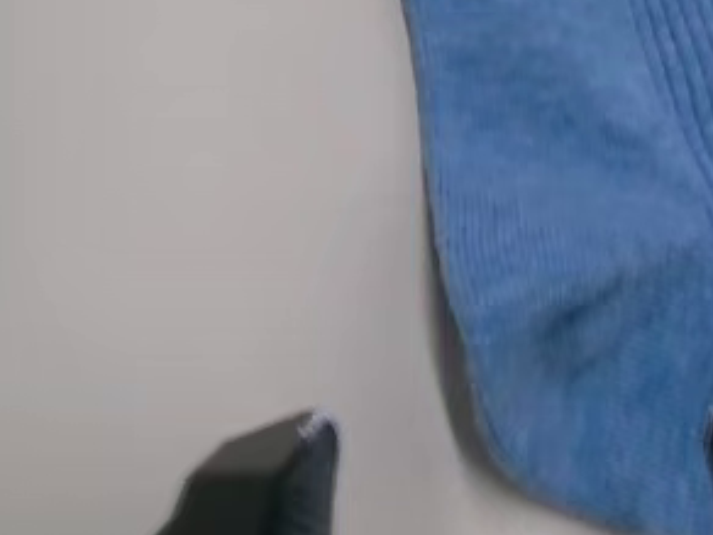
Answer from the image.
| distance camera to the spot at pixel column 640, row 282 | 13.6 centimetres |
| straight-line distance the spot at pixel column 413, row 54 to the spot at pixel column 640, row 282 | 4.8 centimetres |
| the spot at pixel column 575, row 362 camera range | 12.8 centimetres |
| camera depth of the spot at pixel column 650, row 272 | 13.7 centimetres |
| the spot at pixel column 333, row 196 distance from viewpoint | 13.4 centimetres |
| the spot at pixel column 413, row 54 camera distance | 14.6 centimetres |
| distance from camera to the spot at pixel column 565, row 186 | 13.9 centimetres |
